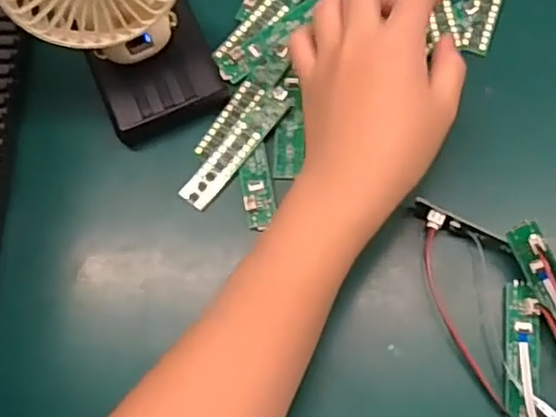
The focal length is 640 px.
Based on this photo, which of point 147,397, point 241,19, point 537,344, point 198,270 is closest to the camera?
point 147,397

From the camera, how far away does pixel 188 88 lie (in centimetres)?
37.5

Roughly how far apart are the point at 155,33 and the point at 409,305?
205 millimetres

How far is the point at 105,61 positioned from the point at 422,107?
18.8cm

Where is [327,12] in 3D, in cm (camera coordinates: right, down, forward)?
(2.6, -10.1, 33.2)

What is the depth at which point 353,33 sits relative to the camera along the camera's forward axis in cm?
31.4

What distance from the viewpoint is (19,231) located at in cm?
40.0

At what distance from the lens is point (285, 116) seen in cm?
37.8

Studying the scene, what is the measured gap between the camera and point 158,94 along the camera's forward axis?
0.375 m

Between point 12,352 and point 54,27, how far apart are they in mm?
195

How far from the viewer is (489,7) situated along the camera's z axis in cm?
38.8

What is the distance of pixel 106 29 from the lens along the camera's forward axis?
0.340m

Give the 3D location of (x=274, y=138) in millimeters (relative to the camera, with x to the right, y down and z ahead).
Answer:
(-2, -41, 378)

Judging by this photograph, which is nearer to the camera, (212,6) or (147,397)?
(147,397)

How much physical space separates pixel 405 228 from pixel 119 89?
7.19 inches

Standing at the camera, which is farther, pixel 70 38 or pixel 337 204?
pixel 70 38

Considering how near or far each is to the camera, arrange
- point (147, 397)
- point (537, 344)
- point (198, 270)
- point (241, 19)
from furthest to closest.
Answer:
point (241, 19) > point (198, 270) > point (537, 344) > point (147, 397)

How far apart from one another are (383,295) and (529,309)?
2.99 inches

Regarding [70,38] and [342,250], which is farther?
[70,38]

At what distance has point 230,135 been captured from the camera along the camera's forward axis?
378mm

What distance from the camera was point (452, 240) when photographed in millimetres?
353

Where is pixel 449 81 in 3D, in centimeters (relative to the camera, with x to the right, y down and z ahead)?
(8.6, -6.3, 31.5)
